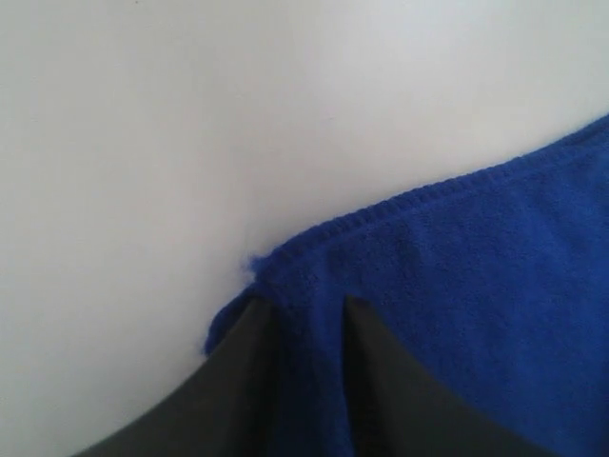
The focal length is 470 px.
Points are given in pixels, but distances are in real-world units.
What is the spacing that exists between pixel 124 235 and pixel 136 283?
14 mm

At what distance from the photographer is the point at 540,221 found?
16.8 cm

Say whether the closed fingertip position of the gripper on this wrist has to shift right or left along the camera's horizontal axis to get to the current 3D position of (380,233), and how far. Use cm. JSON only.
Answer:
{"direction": "right", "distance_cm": 2.3}

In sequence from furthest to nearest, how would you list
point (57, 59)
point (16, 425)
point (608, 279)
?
point (608, 279) → point (57, 59) → point (16, 425)

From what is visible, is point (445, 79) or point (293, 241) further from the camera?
point (445, 79)

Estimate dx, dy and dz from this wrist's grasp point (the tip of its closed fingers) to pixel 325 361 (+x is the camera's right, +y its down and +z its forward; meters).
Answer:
(0.005, 0.012, 0.013)

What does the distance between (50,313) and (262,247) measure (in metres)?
0.061

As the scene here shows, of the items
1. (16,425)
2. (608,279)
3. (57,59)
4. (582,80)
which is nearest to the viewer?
(16,425)

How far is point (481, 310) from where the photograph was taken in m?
0.152

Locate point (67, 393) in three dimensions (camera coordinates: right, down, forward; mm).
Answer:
(-63, 49, 126)

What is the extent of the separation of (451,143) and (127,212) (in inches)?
4.57

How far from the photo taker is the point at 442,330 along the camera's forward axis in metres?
0.147

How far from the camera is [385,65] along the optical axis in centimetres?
17.8

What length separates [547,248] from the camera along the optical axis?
16.7 centimetres

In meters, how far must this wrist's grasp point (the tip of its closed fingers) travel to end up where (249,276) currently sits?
0.033

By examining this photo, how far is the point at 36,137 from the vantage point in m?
0.140

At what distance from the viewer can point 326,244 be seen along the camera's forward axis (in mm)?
144

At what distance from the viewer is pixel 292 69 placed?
6.56 inches

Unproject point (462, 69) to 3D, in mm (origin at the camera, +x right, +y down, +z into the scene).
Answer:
(64, -55, 188)

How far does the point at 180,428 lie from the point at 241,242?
8.4 cm

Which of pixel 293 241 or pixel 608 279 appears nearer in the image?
pixel 293 241

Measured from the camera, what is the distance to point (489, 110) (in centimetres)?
18.5

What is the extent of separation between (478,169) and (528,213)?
0.023 m

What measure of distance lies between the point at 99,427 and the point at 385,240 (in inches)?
3.77

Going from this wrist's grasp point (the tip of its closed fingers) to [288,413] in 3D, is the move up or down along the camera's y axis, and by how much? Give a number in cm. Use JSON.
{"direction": "down", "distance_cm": 2.6}

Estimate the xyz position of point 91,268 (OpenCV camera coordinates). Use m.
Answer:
(-0.060, 0.017, 0.135)
